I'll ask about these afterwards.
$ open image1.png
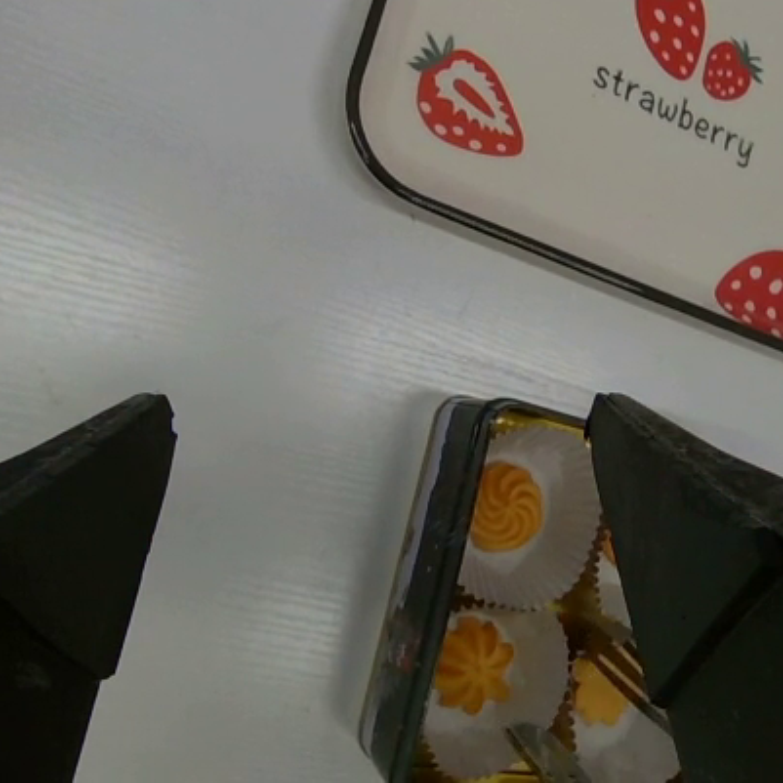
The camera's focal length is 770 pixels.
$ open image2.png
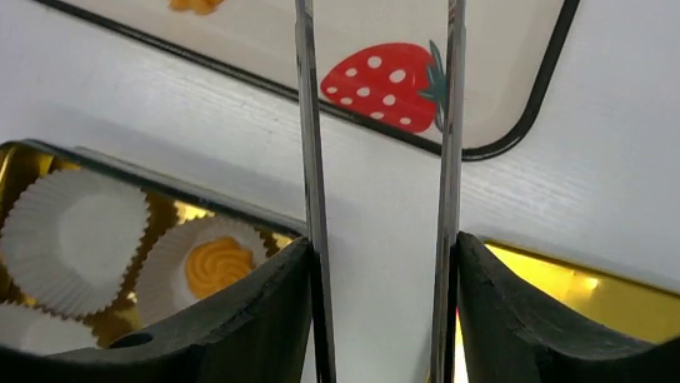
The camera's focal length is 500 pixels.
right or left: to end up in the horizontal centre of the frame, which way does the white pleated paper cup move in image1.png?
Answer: Left.
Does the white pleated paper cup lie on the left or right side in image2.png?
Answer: Left.
